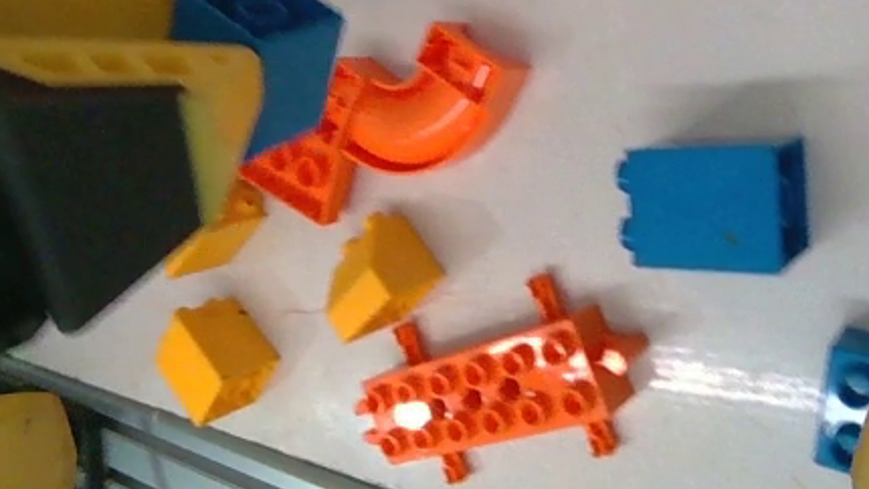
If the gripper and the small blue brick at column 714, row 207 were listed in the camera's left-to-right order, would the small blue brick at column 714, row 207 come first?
no
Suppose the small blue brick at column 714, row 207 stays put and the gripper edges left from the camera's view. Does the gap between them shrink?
no
